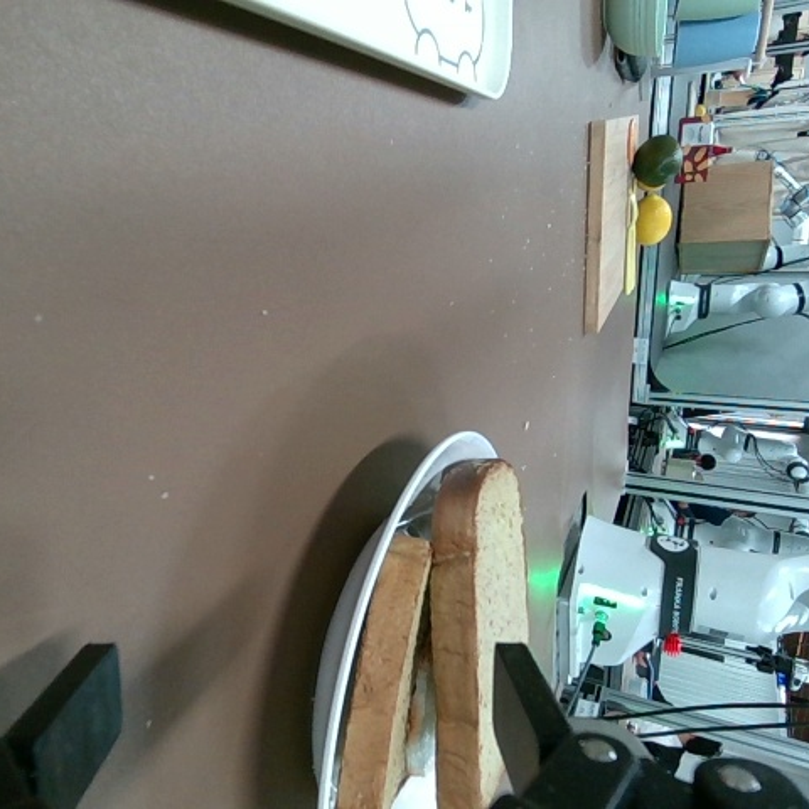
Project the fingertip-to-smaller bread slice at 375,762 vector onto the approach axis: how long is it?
2.3 in.
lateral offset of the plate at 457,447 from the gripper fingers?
Right by 2.3 in.
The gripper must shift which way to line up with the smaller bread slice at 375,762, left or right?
Right.
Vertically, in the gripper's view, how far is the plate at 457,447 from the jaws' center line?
Up by 1.4 in.
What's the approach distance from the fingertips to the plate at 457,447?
5.4 in.
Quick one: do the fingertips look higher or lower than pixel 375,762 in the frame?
Higher.
